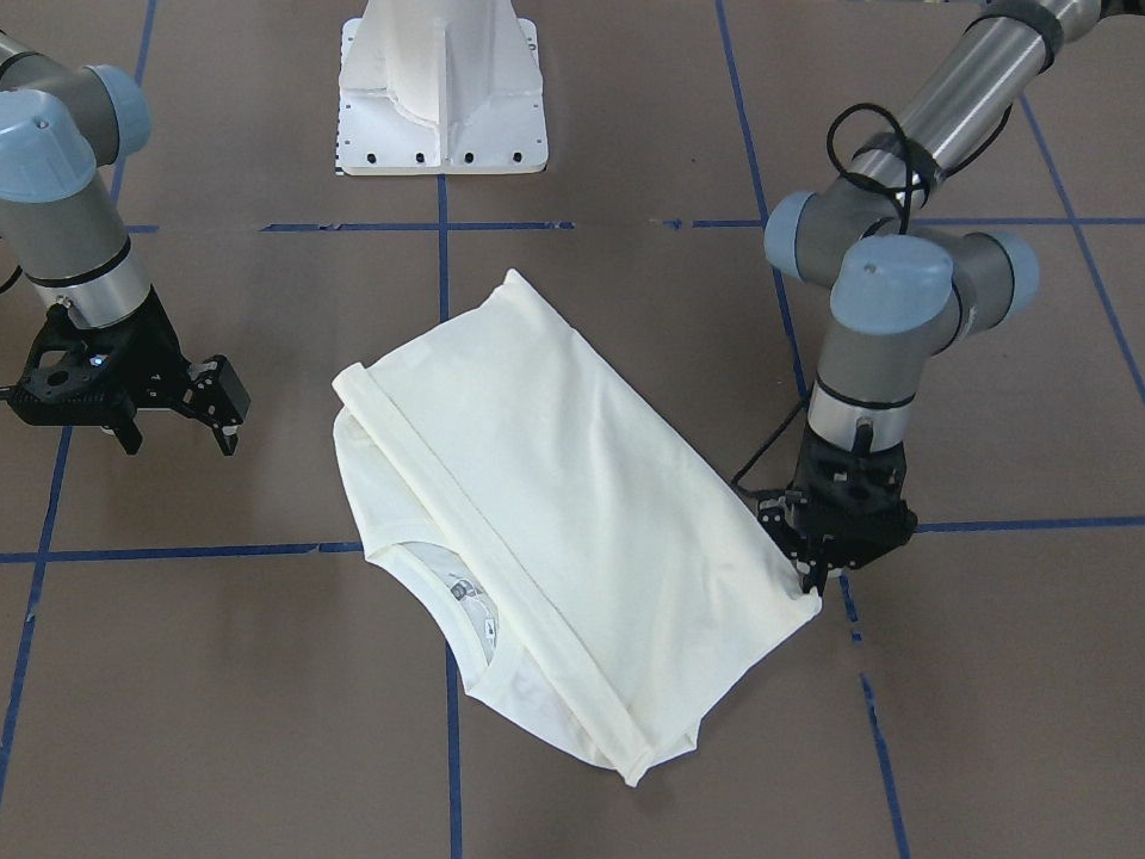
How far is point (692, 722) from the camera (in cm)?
75.5
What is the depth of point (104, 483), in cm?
84.6
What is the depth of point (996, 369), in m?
0.955
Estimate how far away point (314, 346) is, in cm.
92.2
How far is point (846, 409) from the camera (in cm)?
64.1
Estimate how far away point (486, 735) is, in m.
0.755
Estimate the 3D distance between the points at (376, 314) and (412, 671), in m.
0.401
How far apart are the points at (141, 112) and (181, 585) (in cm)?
43.3
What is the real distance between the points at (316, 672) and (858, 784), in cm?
50.9
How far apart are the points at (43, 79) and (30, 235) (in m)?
0.192
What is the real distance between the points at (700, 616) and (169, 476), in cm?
55.2
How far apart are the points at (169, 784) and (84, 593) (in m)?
0.203
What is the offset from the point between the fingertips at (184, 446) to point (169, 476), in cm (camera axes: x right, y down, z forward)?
-5.1, 3.2, 9.3
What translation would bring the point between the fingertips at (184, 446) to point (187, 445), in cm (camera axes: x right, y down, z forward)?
-3.9, 0.0, 11.0
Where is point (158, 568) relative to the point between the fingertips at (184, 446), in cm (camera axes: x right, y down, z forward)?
-4.7, 12.0, 5.4
